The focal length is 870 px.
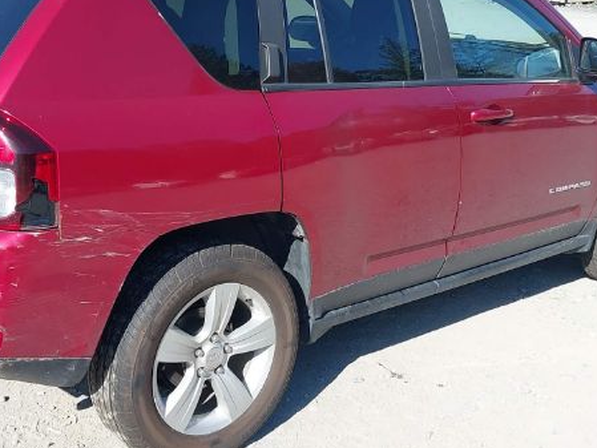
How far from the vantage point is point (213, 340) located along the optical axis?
324cm

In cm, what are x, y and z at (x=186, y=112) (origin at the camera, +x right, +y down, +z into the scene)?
(-38, -38, 295)

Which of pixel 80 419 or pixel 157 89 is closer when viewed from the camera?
pixel 157 89

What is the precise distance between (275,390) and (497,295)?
2.06 metres

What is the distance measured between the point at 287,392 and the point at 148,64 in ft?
5.50

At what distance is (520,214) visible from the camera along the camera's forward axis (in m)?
4.36

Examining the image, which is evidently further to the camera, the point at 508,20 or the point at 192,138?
the point at 508,20

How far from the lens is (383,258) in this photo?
3.77 meters

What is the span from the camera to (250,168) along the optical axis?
3.10 meters

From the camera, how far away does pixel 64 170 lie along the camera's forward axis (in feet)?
8.74

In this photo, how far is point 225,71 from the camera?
312cm

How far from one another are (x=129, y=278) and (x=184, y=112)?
2.00 ft

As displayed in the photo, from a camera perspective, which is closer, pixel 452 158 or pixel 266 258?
pixel 266 258

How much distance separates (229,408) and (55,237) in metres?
1.05

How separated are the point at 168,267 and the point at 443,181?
1.41 metres

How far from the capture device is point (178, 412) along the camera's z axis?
10.5 feet

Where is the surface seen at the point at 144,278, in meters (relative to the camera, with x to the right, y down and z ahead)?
(-0.54, 0.19, 3.01)

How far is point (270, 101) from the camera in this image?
3212 millimetres

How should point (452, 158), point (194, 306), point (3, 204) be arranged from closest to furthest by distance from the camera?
point (3, 204), point (194, 306), point (452, 158)

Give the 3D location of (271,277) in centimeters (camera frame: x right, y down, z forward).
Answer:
(-10, 20, 329)

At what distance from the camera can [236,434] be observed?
3371mm

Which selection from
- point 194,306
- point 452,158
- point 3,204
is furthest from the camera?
point 452,158

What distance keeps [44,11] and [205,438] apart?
1647 mm
